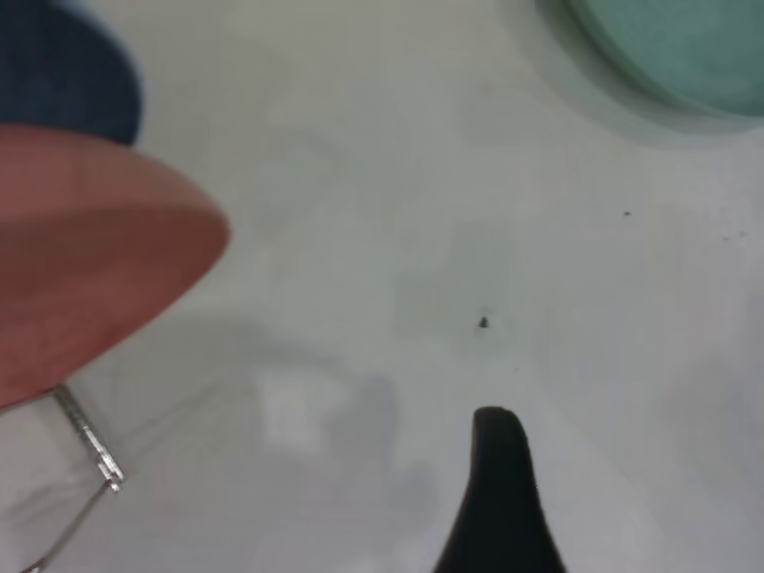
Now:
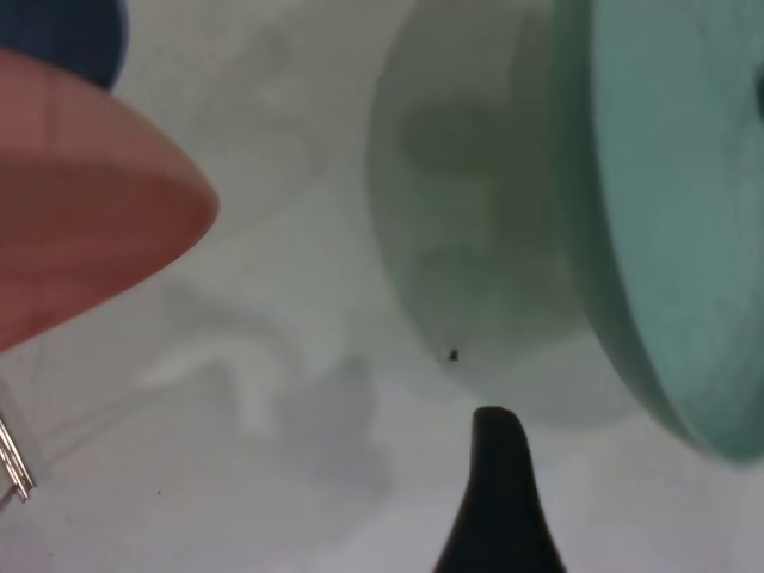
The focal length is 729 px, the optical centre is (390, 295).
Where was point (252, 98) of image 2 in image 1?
[271, 120]
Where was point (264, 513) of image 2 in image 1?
[324, 488]
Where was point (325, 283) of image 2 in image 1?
[355, 277]
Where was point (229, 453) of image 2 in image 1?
[288, 436]
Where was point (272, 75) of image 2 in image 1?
[287, 97]
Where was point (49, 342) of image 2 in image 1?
[122, 355]
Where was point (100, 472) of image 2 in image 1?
[178, 462]
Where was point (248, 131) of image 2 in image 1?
[271, 150]
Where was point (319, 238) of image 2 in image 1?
[345, 237]
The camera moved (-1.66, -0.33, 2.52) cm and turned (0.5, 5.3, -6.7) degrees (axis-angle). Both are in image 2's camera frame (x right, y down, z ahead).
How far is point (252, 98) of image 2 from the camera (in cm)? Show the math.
Match in image 1: (271, 120)
Lens distortion: small
With the camera's turn undone = (271, 120) rotated by (-0.5, -5.3, 6.7) degrees = (222, 107)
Disparity in x = 222 − 252 = -30 px
Pixels from centre = 222 − 390 = -168 px
Depth = (focal length × move right − pixels from centre × move ahead) / disparity = (729 × (-1.66) − (-168) × 2.52) / (-30) = (-1210.14 − (-423.36)) / (-30) = -786.78 / (-30) = 26.2 cm
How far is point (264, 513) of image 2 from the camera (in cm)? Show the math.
Match in image 1: (324, 488)
Lens distortion: small
With the camera's turn undone = (324, 488) rotated by (-0.5, -5.3, 6.7) degrees = (232, 484)
Disparity in x = 232 − 264 = -32 px
Pixels from centre = 232 − 390 = -158 px
Depth = (focal length × move right − pixels from centre × move ahead) / disparity = (729 × (-1.66) − (-158) × 2.52) / (-32) = (-1210.14 − (-398.16)) / (-32) = -811.98 / (-32) = 25.4 cm
